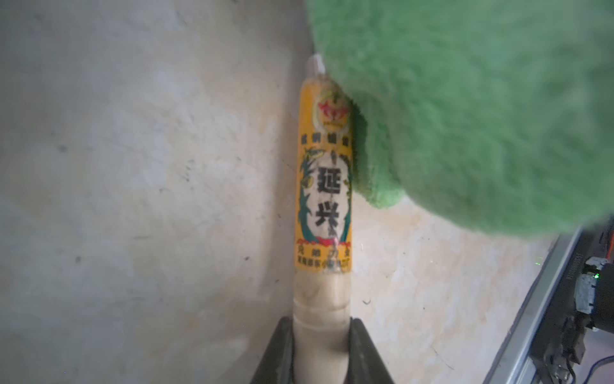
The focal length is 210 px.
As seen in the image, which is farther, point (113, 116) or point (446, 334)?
point (446, 334)

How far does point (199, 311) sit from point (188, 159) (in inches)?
2.02

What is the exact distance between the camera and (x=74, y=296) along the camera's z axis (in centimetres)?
6.3

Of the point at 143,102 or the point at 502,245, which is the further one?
the point at 502,245

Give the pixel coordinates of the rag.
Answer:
(465, 99)

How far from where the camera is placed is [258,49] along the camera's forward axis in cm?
8.2

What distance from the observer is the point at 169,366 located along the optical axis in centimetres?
7.5

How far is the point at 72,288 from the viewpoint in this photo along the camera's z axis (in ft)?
0.206

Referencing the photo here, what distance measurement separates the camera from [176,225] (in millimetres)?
74

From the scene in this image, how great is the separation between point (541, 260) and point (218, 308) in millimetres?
283

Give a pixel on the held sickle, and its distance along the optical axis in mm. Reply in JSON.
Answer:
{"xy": [321, 200], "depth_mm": 75}

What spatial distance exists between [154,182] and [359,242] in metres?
0.088

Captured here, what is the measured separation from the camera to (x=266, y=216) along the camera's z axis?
87 mm

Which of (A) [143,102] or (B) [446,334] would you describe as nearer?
(A) [143,102]

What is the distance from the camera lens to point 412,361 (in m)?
0.131

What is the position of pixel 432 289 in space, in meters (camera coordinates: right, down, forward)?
(0.075, 0.051, 0.137)

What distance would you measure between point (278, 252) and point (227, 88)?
62mm

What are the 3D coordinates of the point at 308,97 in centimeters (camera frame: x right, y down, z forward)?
(-0.2, -3.5, 7.6)

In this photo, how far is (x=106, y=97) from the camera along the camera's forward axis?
0.064m
